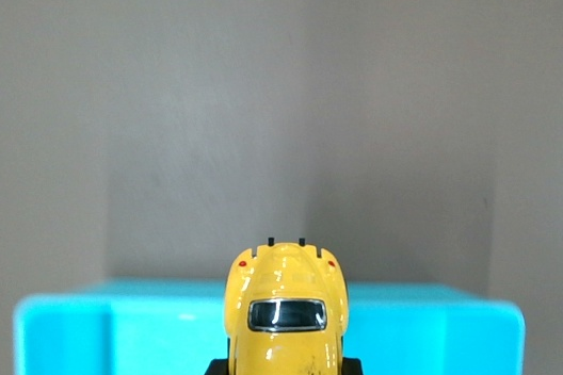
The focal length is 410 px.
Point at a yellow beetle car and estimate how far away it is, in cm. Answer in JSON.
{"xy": [287, 292], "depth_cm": 14.2}
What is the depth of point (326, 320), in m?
0.141
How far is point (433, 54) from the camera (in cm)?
35.7
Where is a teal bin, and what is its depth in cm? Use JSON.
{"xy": [111, 351], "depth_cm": 34.5}
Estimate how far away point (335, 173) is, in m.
0.356
